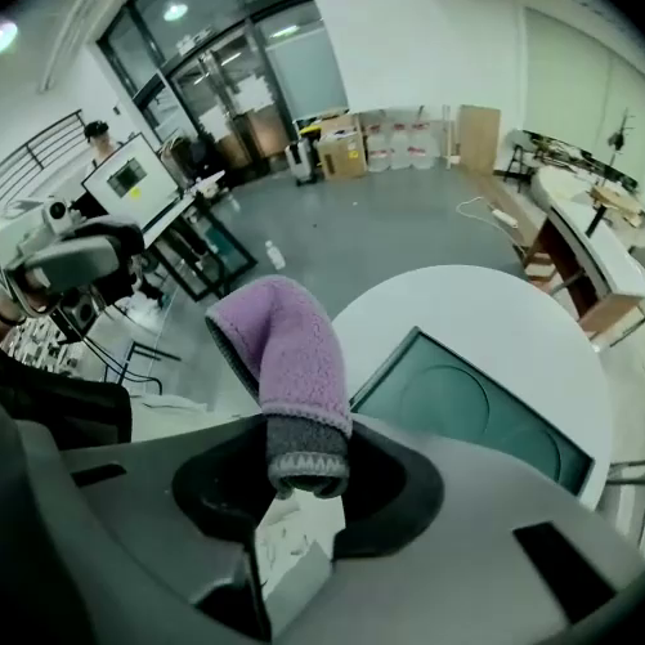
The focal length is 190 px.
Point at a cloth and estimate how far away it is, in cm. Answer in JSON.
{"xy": [280, 345], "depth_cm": 9.4}
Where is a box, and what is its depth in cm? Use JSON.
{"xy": [474, 404], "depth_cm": 13.6}
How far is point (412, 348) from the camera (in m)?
0.180
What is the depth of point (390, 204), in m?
1.548
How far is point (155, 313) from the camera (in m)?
1.797
